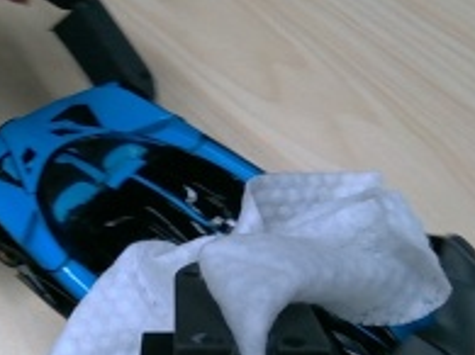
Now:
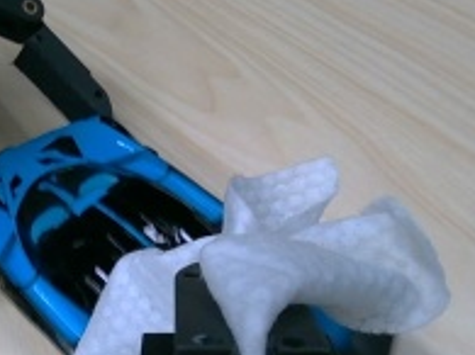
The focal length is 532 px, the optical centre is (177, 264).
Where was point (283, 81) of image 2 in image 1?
[353, 75]
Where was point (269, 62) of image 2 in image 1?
[337, 52]
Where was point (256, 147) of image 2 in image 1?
[323, 144]
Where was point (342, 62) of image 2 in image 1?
[418, 60]
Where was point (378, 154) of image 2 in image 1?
[459, 165]
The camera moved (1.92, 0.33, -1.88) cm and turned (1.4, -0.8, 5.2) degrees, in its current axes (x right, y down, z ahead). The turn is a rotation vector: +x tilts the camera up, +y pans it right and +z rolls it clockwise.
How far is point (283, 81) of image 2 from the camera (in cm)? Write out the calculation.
Same point in image 1: (353, 75)
Lens distortion: small
With the camera's turn undone = (353, 75) rotated by (-1.4, 0.8, -5.2) degrees = (342, 73)
Parallax in x = 342 - 283 = 59 px
Pixels from centre = 342 - 177 = 165 px
Depth = (focal length * move right - pixels from centre * move ahead) / parallax = (532 * 1.92 - 165 * (-1.88)) / 59 = (1021.44 - (-310.2)) / 59 = 1331.64 / 59 = 22.6 cm
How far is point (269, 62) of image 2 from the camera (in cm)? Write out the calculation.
Same point in image 1: (337, 52)
Lens distortion: small
With the camera's turn undone = (337, 52) rotated by (-1.4, 0.8, -5.2) degrees = (324, 52)
Parallax in x = 324 - 269 = 55 px
Pixels from centre = 324 - 177 = 147 px
Depth = (focal length * move right - pixels from centre * move ahead) / parallax = (532 * 1.92 - 147 * (-1.88)) / 55 = (1021.44 - (-276.36)) / 55 = 1297.8 / 55 = 23.6 cm
